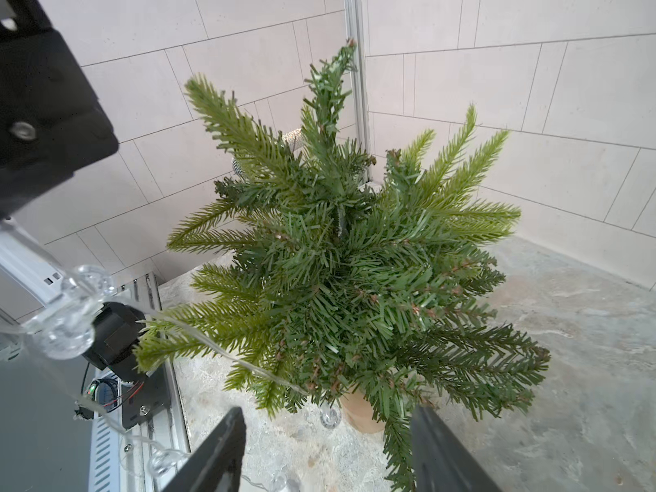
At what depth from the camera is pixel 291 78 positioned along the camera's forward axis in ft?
2.494

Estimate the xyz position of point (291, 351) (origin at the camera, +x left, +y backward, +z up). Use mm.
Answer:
(23, -171, -63)

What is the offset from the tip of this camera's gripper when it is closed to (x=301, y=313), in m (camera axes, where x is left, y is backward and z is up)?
(0.018, -0.088, 0.014)

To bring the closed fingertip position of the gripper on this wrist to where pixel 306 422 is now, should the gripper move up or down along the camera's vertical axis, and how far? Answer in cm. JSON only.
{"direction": "down", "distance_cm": 18.2}

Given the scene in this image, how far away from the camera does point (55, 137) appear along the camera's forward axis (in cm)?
13.0

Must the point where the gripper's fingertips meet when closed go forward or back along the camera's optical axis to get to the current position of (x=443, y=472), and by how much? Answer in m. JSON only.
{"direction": "back", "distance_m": 0.026}

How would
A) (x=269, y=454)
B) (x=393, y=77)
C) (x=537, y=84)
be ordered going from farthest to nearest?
(x=393, y=77) > (x=537, y=84) > (x=269, y=454)

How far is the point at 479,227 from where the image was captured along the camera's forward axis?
21.9 centimetres

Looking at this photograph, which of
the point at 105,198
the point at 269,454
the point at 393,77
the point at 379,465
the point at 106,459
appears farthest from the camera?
the point at 393,77

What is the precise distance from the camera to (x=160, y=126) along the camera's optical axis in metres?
0.654

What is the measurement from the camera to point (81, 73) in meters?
0.135

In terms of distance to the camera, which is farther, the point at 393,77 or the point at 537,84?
the point at 393,77

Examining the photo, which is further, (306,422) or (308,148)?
(306,422)

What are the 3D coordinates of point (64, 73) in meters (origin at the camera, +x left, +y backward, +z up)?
(0.120, -0.130, 0.073)

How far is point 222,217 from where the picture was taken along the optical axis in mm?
243

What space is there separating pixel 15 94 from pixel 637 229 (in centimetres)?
73.2

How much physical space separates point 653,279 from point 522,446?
39.4 centimetres

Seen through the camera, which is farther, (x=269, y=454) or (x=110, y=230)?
(x=110, y=230)

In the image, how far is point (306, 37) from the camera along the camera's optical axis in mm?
738

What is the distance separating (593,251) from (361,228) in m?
0.573

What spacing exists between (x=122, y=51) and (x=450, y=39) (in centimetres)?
66.1

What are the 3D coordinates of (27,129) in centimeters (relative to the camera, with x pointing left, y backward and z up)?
(12.9, -12.1, 4.6)

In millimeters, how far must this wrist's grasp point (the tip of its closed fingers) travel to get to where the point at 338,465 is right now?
321

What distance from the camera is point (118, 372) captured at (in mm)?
451

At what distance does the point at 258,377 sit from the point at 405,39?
75.8 cm

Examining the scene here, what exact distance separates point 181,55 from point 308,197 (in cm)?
63.7

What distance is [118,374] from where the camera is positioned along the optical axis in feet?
1.489
